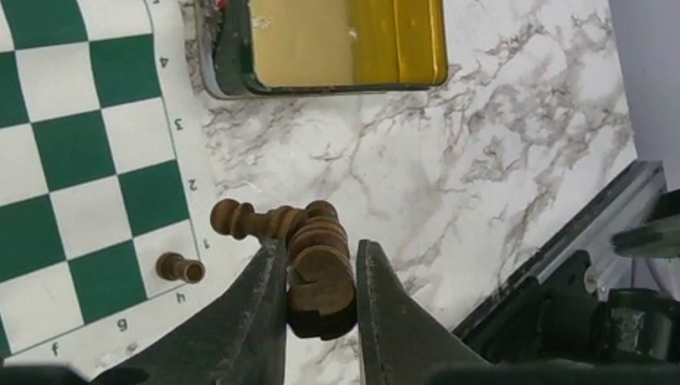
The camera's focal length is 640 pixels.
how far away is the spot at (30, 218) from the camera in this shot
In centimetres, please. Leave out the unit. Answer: 32.6
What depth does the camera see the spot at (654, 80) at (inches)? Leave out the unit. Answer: 30.3
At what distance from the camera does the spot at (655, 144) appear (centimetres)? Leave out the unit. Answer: 80.4
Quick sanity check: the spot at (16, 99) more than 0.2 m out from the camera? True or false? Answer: true
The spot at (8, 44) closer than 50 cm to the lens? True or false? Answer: true
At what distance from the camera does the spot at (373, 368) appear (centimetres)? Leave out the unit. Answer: 7.8
